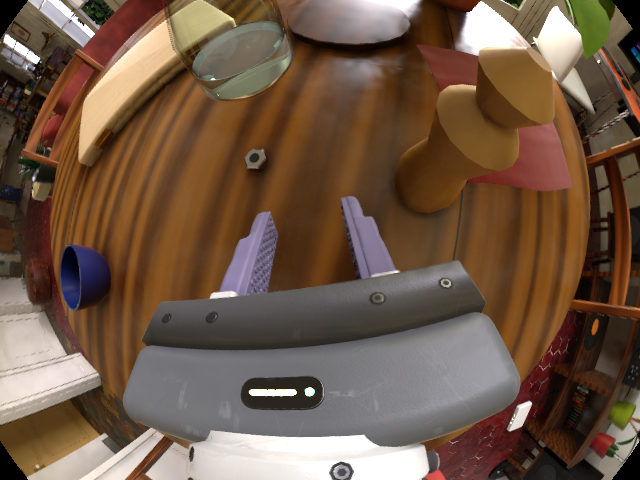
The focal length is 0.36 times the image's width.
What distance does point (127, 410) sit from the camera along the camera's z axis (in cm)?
3.6

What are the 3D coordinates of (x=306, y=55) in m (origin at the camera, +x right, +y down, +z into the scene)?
(-0.016, -0.217, 0.206)

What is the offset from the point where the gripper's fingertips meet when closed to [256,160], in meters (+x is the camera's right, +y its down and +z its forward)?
(-0.048, -0.054, 0.034)

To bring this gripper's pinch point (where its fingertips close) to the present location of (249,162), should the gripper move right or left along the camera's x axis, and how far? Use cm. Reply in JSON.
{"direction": "left", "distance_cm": 5.4}

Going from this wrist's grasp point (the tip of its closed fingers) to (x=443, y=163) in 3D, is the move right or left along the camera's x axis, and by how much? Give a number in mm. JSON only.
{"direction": "right", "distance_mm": 75}

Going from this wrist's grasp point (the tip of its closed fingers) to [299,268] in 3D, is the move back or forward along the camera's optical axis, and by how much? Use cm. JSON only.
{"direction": "forward", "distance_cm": 3.3}

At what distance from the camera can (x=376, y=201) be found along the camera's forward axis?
18.4 cm

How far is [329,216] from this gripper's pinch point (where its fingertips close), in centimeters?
3.8

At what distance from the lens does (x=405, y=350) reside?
44 mm

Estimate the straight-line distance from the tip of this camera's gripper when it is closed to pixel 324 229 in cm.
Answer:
3.7

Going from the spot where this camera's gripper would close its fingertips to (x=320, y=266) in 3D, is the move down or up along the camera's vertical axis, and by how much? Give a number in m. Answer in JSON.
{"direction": "down", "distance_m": 0.037}

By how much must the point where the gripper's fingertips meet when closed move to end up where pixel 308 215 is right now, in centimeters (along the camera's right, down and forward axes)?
(-0.1, -0.5, 3.6)

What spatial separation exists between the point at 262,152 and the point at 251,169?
0.059 feet

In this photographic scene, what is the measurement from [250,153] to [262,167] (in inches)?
0.69

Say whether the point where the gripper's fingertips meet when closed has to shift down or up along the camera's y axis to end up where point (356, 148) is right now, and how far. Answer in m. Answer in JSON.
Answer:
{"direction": "up", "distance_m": 0.066}

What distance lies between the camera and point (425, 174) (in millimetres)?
132

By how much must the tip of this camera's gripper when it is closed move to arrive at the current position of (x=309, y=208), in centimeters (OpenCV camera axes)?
(-0.1, -1.1, 3.7)

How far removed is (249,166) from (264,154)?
1.7cm

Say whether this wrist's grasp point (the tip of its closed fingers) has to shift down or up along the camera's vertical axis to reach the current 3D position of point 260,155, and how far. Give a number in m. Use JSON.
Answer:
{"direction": "up", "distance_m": 0.059}

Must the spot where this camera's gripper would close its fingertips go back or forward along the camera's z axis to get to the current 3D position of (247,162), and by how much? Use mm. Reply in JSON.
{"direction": "forward", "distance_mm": 36}
